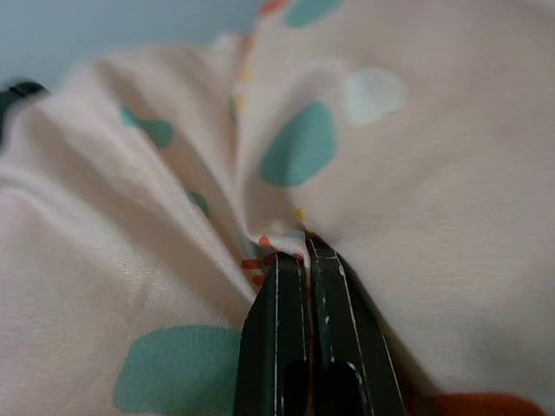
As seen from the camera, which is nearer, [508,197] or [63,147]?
[508,197]

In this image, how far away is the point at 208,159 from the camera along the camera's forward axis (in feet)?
0.356

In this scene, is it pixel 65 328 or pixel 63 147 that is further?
pixel 63 147

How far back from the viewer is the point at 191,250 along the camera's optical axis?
96mm

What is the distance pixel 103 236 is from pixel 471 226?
0.087 meters

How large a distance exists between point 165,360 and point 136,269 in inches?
0.93

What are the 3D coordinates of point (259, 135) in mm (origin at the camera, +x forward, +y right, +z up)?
(97, -6, 20)

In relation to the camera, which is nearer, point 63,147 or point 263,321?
point 263,321

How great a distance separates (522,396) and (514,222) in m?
0.031

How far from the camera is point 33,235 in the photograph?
9.5 cm

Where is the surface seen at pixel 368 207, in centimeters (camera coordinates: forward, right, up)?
(8.2, 2.0, 0.0)

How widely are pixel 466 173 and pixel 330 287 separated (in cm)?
3.6

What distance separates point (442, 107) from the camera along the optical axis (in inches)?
2.83

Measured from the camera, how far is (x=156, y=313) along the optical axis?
0.280 ft

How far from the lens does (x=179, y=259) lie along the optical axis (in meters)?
0.093

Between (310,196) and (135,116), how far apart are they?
0.215 feet

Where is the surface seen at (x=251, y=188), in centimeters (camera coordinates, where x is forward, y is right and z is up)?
(9.8, -0.8, 0.5)

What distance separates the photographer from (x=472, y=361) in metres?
0.067

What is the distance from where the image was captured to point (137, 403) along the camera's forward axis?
0.244 feet

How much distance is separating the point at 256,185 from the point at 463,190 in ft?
0.170

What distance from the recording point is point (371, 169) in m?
0.081
